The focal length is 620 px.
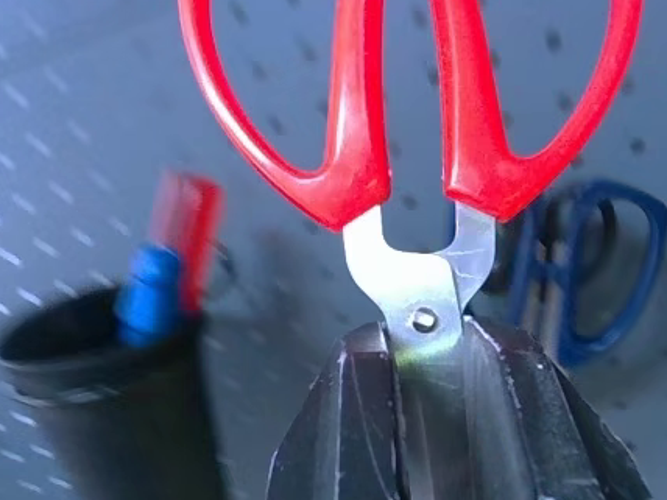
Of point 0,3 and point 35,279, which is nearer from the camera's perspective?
point 0,3

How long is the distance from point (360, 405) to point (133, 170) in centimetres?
24.8

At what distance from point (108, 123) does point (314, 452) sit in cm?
25.6

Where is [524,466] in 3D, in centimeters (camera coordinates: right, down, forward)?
(2.1, 2.4, 6.5)

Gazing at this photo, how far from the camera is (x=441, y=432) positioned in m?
0.095

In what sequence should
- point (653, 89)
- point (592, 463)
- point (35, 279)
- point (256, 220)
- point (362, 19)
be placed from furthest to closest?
point (35, 279)
point (256, 220)
point (653, 89)
point (362, 19)
point (592, 463)

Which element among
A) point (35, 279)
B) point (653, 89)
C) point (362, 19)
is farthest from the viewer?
point (35, 279)

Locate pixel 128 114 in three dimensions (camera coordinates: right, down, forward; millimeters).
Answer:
(-92, -61, 286)

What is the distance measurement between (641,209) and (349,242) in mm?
173

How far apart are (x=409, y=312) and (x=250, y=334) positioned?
0.222 meters

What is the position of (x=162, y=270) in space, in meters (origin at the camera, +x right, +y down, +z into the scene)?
(-0.066, 0.008, 0.243)

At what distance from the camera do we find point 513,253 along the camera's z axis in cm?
24.1

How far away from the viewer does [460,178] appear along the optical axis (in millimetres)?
96

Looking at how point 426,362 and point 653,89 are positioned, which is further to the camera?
point 653,89

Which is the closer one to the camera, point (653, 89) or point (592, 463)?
point (592, 463)

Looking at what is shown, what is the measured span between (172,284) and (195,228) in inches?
0.98

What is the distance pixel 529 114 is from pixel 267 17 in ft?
0.367

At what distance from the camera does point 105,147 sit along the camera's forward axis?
29.6 centimetres

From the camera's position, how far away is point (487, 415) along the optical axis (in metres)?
0.082

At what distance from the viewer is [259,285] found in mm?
297

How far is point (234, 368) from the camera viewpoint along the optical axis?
322mm

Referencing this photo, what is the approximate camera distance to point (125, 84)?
0.282 metres

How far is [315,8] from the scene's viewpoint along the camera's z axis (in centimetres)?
24.9
